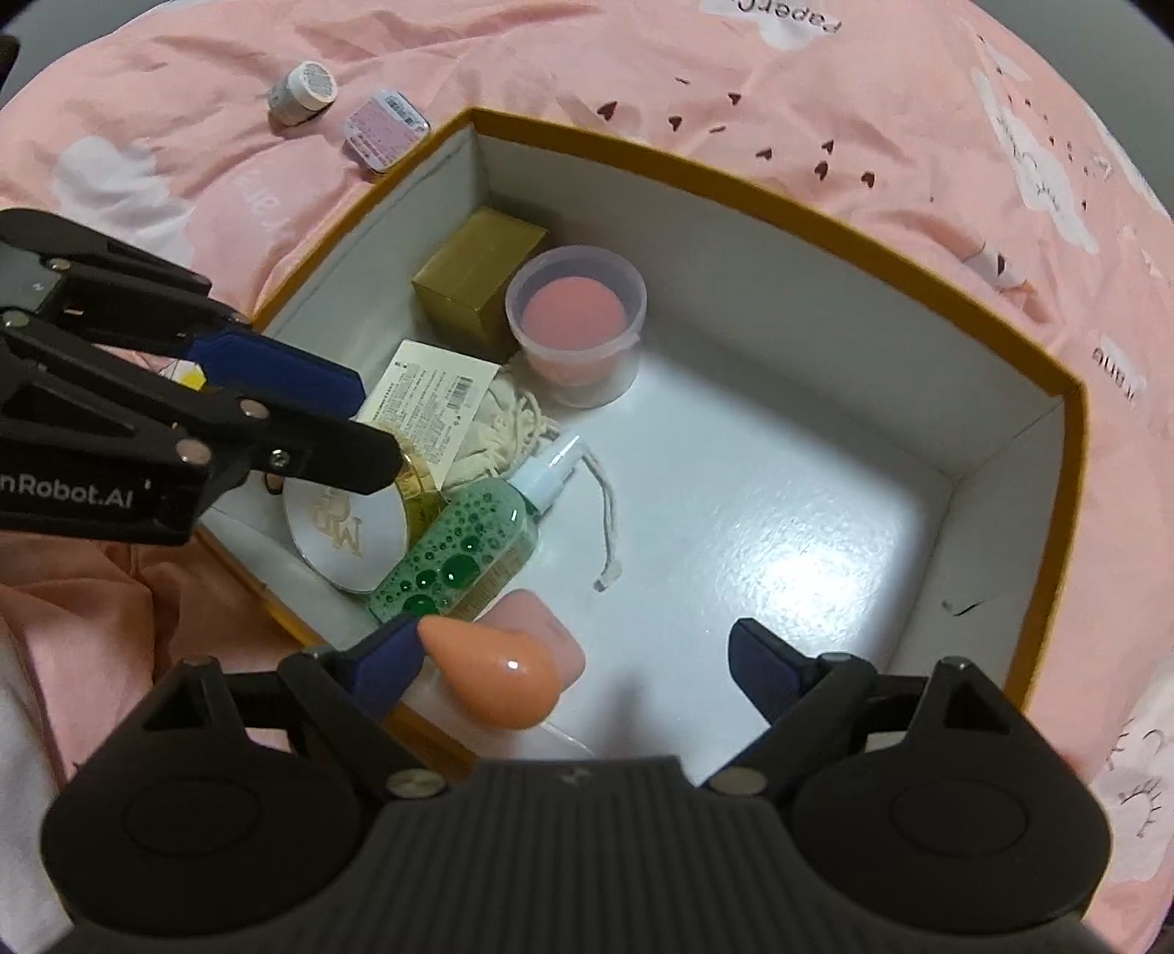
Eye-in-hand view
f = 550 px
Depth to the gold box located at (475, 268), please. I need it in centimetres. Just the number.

23

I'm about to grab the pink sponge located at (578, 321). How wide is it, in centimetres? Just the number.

4

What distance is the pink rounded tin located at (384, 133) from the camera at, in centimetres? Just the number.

27

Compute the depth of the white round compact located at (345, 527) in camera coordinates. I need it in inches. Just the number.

8

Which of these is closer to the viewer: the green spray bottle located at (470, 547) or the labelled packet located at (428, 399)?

green spray bottle

